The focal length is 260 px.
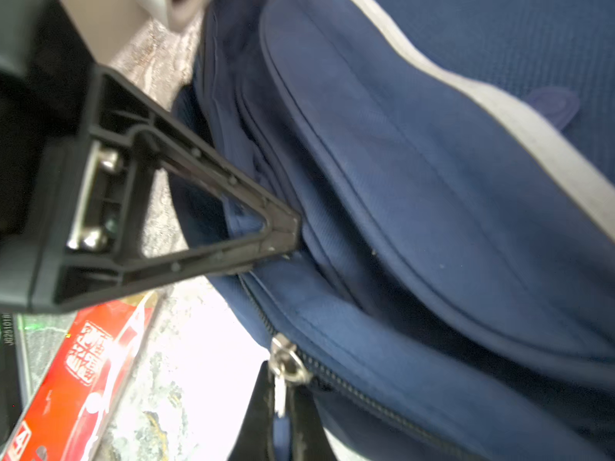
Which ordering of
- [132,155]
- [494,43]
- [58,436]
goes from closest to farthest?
[132,155]
[494,43]
[58,436]

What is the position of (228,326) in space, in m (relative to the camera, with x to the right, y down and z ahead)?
(-0.057, 0.063, 0.176)

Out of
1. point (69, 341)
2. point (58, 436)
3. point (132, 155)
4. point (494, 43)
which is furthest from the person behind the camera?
point (69, 341)

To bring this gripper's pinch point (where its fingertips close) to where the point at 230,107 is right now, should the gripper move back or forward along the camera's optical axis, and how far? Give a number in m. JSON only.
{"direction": "forward", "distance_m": 0.031}

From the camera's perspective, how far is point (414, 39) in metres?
0.106

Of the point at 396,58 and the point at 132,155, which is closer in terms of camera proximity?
the point at 132,155

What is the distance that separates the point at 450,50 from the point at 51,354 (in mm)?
338

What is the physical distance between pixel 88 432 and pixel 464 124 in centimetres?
27.0

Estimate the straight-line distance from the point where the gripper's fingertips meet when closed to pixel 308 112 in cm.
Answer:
9.4

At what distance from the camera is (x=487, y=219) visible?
79 millimetres

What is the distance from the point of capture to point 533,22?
0.316 feet

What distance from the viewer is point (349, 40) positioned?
0.112m

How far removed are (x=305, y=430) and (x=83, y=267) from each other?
68mm

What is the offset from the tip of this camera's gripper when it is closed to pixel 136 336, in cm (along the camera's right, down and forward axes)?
(-11.7, 2.6, 8.7)

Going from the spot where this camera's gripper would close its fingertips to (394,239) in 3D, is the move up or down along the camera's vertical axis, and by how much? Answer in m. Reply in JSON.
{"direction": "up", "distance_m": 0.046}

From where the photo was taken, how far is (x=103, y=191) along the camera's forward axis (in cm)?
6.9

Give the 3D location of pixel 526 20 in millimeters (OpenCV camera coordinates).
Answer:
(75, -68, 97)

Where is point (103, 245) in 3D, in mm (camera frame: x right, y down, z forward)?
(-60, 4, 69)

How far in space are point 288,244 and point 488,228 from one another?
60mm

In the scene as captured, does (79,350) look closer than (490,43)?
No

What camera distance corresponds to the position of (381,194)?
3.34 inches

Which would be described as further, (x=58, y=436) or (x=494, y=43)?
(x=58, y=436)

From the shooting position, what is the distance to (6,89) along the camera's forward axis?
48 millimetres

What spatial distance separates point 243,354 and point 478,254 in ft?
0.482

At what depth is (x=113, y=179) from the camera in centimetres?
7.2

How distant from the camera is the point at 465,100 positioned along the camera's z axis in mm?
88

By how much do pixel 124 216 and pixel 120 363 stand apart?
0.165 meters
